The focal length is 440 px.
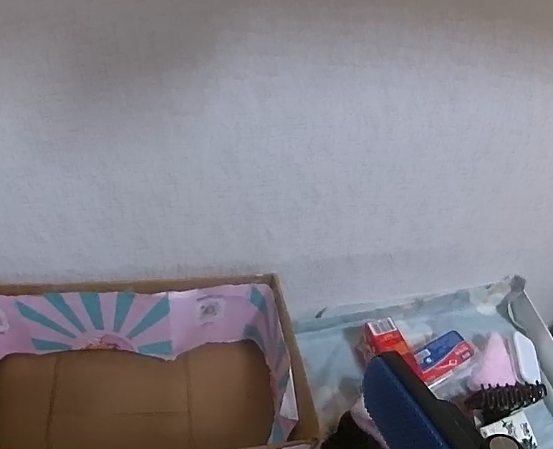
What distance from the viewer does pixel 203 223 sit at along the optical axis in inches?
15.80

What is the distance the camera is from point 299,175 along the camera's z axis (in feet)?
1.289

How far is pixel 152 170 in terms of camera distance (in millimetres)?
359

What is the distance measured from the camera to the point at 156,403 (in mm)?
429

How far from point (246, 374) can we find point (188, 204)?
20.4cm

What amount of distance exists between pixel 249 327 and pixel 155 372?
11.7 cm

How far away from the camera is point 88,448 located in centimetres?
37.5

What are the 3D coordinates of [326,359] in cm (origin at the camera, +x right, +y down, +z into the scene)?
(6.3, 15.6, 50.3)

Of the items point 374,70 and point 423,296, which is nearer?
point 374,70

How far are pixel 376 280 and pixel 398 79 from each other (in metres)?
0.232

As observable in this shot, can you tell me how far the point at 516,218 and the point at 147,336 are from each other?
453 mm

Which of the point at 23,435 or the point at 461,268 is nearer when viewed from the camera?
the point at 23,435

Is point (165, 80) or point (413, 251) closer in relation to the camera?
point (165, 80)

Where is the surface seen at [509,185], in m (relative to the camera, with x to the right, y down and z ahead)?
(0.269, -0.047, 0.453)

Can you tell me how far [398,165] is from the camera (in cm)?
40.7

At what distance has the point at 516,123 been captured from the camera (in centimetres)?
40.4

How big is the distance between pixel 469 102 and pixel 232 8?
9.19 inches

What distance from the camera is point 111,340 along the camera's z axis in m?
0.441

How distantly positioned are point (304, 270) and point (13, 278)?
304 mm

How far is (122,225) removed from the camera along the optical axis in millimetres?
385

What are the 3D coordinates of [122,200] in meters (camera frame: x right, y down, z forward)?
(-0.134, -0.022, 0.370)
